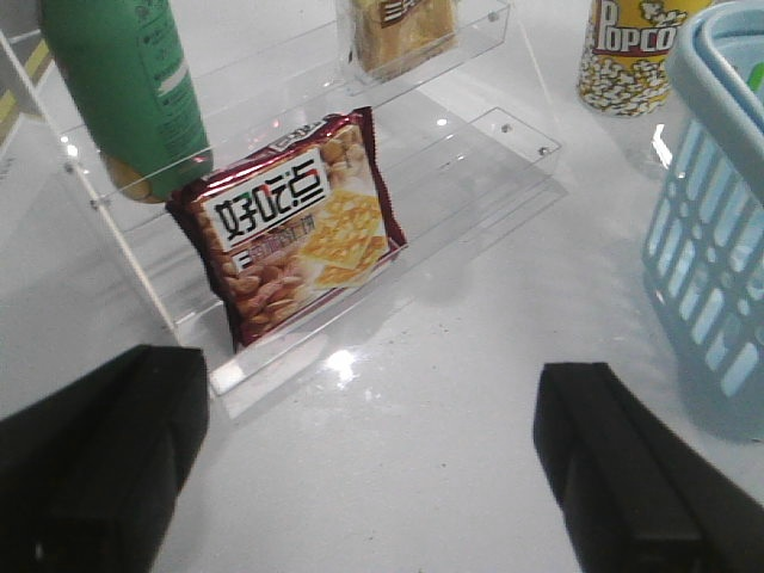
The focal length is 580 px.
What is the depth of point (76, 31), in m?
0.289
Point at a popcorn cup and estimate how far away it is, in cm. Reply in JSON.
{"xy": [629, 32], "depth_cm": 51.2}
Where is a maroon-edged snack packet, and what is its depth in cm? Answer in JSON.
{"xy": [290, 227], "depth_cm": 37.6}
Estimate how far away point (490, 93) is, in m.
0.618
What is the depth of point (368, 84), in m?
0.416
